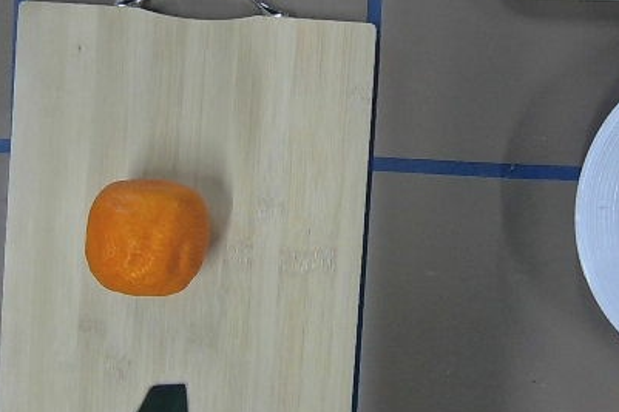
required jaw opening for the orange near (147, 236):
7.3 centimetres
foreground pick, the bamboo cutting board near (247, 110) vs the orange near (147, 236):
the orange
